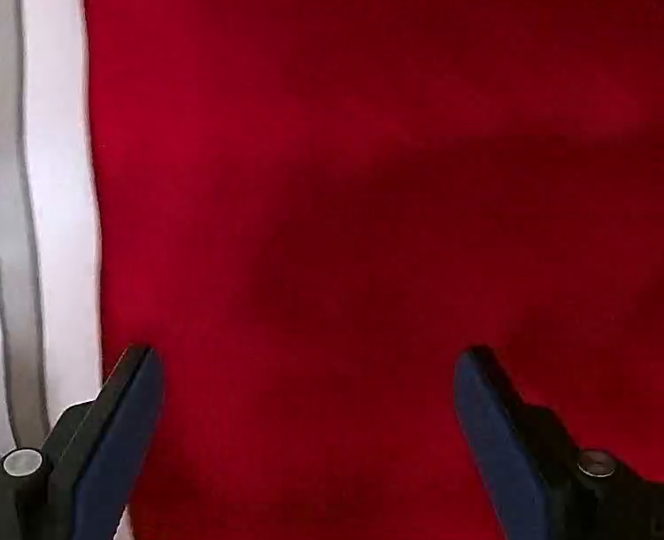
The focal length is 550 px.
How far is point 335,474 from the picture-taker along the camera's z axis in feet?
0.569

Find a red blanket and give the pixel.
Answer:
(445, 143)

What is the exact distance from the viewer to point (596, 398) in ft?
0.554

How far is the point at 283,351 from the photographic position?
0.168 metres

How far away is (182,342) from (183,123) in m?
0.067

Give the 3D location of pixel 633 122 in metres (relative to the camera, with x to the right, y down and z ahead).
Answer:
(0.094, -0.043, 0.148)

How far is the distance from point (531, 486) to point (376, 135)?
0.110 metres

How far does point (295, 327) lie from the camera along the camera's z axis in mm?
167

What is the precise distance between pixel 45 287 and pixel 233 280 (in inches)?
2.31

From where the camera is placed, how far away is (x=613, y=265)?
158 mm

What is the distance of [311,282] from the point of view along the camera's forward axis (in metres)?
0.167

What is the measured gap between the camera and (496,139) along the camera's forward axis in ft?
0.504

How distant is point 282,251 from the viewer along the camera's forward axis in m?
0.165

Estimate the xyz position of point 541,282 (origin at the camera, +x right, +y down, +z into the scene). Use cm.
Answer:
(6.4, 0.5, 16.1)

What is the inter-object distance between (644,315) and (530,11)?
0.339 feet
